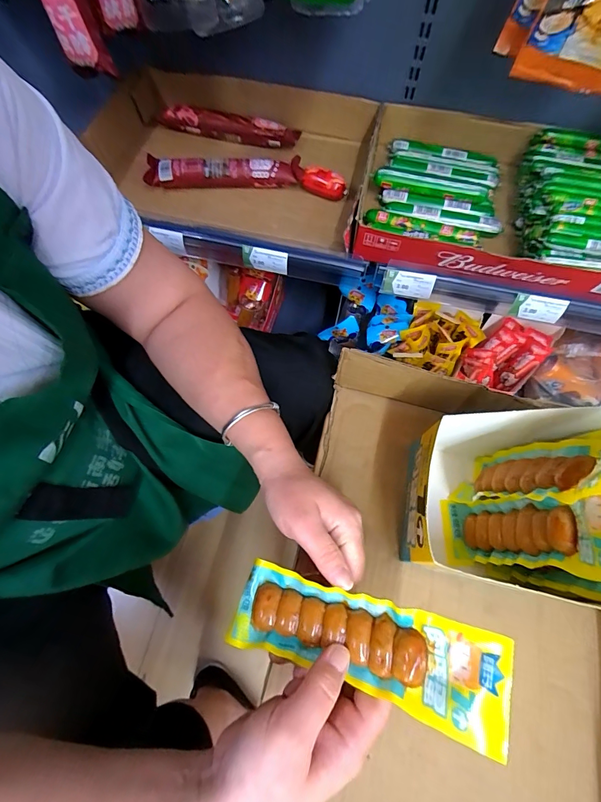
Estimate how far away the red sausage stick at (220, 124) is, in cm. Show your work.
Endpoints: (158, 115), (299, 139)
Physical span ≈ 24.2 cm
Span in pixels = √((299 - 158)² + (139 - 115)²) = 143 px
Focal length ≈ 370 px
Depth = focal length × physical span / span in pixels = 370 × 24.2 / 143 = 62.6 cm
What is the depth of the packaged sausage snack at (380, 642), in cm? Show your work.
Endpoints: (241, 591), (510, 710)
Physical span ≈ 18.7 cm
Span in pixels = √((510 - 241)² + (710 - 591)²) = 294 px
Depth = focal length × physical span / span in pixels = 370 × 18.7 / 294 = 23.5 cm
